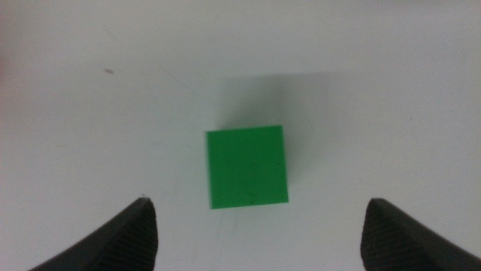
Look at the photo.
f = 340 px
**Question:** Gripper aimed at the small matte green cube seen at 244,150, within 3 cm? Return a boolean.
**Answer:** True

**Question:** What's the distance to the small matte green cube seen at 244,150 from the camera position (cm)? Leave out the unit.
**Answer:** 22.1

